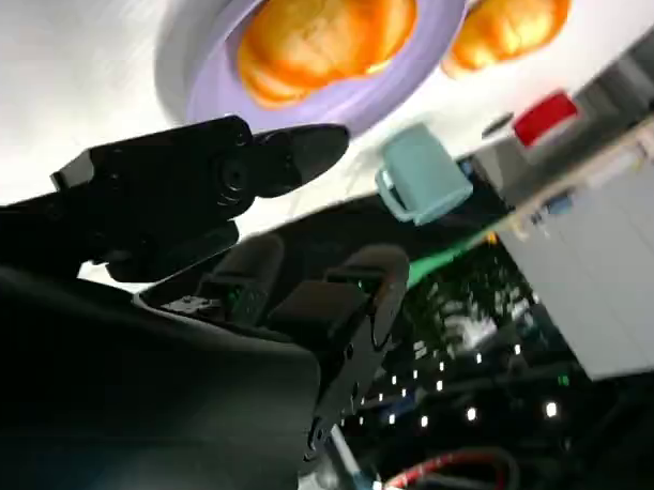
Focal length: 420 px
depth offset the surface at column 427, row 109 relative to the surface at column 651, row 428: -2.73 m
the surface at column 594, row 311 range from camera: 2.52 m
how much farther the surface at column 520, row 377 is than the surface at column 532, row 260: 1.53 m
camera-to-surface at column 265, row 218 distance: 0.51 m
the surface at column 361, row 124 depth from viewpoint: 0.36 m
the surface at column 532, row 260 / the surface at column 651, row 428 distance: 1.83 m
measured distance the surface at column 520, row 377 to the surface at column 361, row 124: 4.59 m
